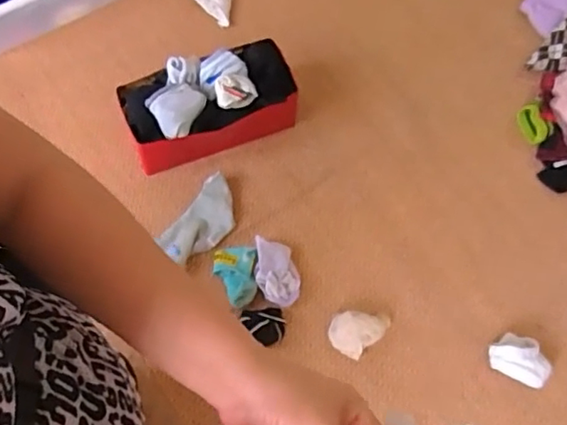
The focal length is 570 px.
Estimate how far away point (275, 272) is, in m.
0.880
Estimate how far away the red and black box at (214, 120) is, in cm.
98.1
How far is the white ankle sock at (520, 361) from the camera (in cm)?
83.7
